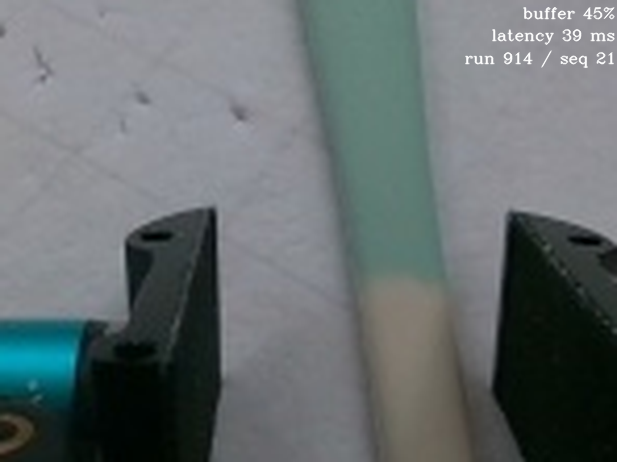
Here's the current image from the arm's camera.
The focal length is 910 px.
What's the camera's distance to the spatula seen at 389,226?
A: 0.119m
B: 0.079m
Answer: A: 0.119m
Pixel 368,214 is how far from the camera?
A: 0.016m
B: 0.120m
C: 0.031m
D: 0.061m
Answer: B: 0.120m
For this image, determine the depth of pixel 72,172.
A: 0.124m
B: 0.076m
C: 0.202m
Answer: A: 0.124m
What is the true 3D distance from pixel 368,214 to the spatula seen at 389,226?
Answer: 0.003m
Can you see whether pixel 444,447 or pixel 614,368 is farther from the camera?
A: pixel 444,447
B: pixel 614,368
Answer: A: pixel 444,447
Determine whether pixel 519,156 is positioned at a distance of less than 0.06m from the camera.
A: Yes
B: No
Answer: B: No
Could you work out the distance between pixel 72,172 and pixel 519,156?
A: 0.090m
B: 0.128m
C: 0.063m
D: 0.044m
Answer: C: 0.063m
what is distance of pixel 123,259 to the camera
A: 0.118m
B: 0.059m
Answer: A: 0.118m
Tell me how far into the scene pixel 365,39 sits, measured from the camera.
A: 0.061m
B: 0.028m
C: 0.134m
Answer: C: 0.134m
